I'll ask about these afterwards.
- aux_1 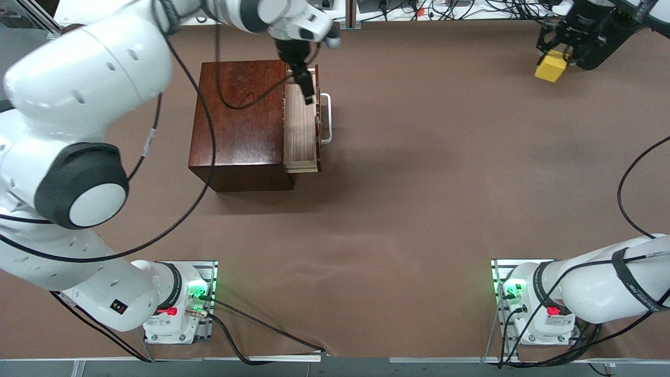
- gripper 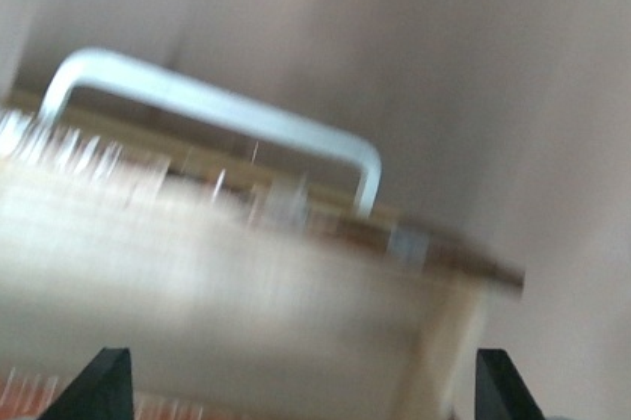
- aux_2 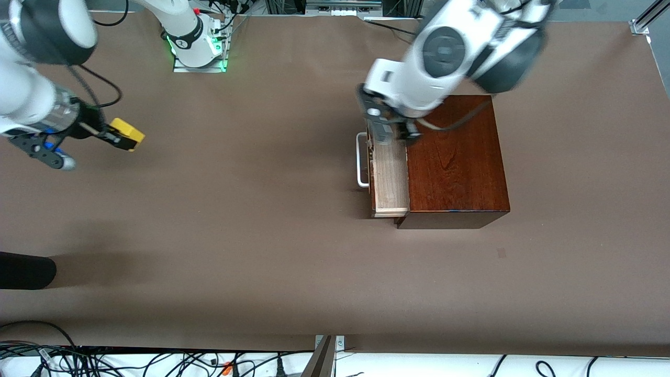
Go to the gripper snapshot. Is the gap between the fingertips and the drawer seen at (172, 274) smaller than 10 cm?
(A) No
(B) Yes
A
